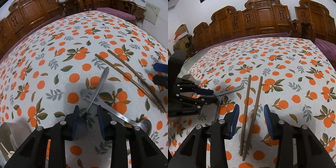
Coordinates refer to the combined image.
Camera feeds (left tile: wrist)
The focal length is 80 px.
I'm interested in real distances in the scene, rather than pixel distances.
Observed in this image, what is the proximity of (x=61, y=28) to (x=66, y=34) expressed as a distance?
8.1 cm

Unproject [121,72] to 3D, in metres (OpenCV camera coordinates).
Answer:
(0.075, -0.024, 0.147)

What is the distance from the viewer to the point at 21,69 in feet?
0.65

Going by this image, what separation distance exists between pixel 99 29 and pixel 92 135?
307mm

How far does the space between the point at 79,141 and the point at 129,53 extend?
0.726 ft

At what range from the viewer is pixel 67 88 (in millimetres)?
149

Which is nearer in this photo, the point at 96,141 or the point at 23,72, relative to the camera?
the point at 96,141

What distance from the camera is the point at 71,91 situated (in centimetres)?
14.6

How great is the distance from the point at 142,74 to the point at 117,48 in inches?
3.61

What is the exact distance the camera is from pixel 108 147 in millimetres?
96

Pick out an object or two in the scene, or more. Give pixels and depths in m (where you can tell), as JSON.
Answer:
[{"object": "table", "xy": [75, 42], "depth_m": 0.206}, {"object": "metal container", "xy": [9, 133]}, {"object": "long-handled spoon", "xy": [145, 125], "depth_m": 0.090}]

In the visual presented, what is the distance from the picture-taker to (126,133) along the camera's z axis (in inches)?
2.36

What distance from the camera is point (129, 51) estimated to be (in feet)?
0.57

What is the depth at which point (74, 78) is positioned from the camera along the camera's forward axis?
0.511 feet

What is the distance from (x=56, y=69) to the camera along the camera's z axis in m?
0.17

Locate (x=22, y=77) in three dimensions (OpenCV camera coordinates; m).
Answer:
(-0.180, -0.022, 0.182)

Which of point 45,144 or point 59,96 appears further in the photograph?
point 59,96

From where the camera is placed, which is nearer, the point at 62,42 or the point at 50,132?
the point at 50,132
